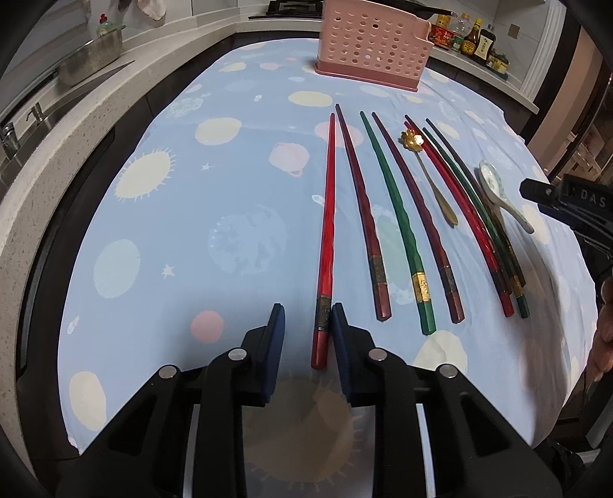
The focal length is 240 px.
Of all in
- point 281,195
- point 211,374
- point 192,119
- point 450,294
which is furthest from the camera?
point 192,119

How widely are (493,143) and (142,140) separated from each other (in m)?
0.506

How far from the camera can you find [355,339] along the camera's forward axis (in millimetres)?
89

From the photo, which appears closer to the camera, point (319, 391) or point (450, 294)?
point (319, 391)

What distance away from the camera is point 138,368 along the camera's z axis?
10.0cm

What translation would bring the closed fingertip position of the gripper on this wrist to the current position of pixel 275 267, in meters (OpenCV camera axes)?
(-0.019, -0.023, 0.009)

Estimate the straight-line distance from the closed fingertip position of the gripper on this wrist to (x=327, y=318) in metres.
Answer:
0.013

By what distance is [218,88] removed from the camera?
0.256 meters

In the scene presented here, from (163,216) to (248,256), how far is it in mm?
79

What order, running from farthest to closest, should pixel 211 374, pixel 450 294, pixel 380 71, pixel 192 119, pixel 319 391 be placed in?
pixel 380 71 > pixel 192 119 > pixel 450 294 > pixel 319 391 > pixel 211 374

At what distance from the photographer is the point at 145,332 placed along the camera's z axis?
11.2 centimetres

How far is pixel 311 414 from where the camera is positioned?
10.0 cm

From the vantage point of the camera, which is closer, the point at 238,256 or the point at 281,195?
the point at 238,256

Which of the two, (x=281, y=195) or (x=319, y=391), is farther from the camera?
(x=281, y=195)

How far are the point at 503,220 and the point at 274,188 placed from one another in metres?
0.230

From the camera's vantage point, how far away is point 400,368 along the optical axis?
6.7cm

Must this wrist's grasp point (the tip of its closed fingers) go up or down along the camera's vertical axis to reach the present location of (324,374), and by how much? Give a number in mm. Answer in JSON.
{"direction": "down", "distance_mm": 32}

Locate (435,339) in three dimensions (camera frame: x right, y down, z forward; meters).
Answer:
(0.079, 0.056, 0.123)

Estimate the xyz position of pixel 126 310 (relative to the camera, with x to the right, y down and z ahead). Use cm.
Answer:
(-11.8, 4.0, 11.6)

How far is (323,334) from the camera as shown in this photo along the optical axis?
0.121m

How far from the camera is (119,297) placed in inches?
4.71

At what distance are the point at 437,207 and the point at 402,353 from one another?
0.124m

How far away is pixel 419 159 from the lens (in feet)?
0.677

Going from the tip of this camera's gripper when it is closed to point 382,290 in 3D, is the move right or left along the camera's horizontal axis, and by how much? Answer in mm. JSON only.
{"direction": "right", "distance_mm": 45}

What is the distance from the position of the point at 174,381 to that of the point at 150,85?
0.385 meters

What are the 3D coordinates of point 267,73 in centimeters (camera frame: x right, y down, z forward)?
(-6.1, -27.1, 28.7)

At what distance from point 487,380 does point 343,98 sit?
1.087ft
